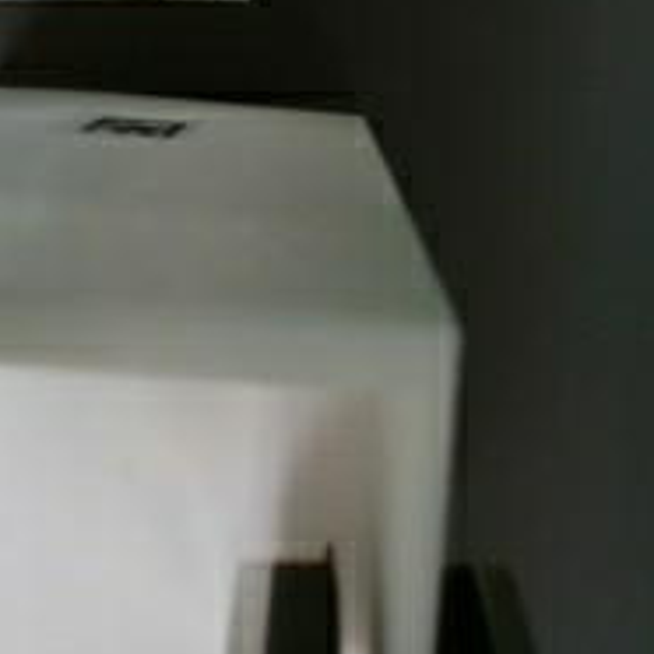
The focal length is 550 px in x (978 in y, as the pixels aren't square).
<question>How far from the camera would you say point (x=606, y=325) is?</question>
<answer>18.4 cm</answer>
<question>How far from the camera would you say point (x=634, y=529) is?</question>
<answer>19.7 cm</answer>
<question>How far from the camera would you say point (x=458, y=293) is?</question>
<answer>18.2 cm</answer>
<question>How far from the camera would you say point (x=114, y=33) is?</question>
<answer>16.6 cm</answer>
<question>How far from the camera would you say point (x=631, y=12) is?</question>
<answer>16.8 cm</answer>
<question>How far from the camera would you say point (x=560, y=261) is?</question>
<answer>18.0 cm</answer>
